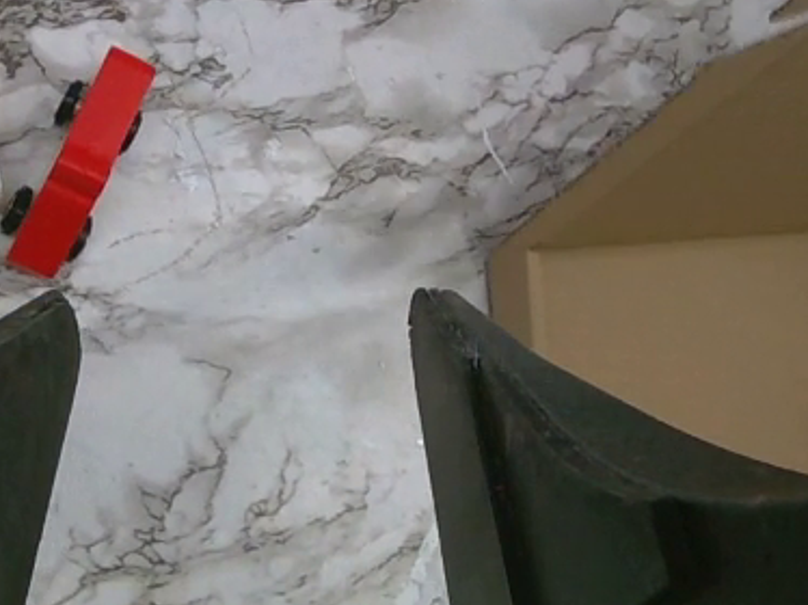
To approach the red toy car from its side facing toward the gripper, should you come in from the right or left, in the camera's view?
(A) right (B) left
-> A
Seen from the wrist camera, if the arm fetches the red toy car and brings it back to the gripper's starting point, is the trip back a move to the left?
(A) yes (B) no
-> B
